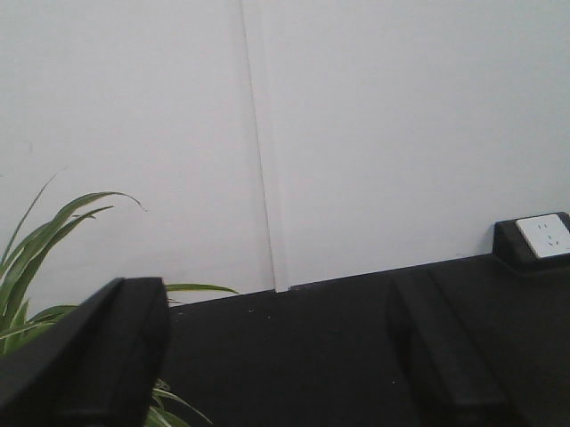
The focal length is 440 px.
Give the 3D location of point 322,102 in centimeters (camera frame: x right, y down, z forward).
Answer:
(8.2, -15.4, 74.6)

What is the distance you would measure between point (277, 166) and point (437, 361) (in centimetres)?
69.3

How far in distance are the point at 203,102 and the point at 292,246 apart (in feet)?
1.022

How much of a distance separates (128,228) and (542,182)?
785 mm

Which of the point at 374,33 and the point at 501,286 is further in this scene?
the point at 501,286

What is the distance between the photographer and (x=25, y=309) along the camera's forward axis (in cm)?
44.1

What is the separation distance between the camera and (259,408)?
58.1 cm

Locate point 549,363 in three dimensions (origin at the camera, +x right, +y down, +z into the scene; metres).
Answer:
(0.376, 0.233, 0.604)

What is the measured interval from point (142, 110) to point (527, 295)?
2.339 feet

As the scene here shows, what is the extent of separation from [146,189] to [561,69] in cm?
76.3

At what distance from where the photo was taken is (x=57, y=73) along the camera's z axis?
672mm

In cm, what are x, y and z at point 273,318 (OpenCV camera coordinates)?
(-0.1, 21.7, 76.1)

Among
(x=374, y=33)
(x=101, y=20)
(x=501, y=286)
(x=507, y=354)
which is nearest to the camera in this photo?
(x=507, y=354)

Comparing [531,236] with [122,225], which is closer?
[122,225]

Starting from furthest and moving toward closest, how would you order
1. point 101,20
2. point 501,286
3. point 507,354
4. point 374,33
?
point 501,286, point 374,33, point 101,20, point 507,354

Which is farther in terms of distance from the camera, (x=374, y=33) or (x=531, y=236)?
(x=531, y=236)

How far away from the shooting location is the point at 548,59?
0.782 meters

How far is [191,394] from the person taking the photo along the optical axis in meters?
0.618

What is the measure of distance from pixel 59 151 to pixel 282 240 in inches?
16.02

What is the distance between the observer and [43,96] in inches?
26.74

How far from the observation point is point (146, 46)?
2.224ft

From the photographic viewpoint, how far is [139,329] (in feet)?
0.314

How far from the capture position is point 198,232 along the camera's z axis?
2.592ft
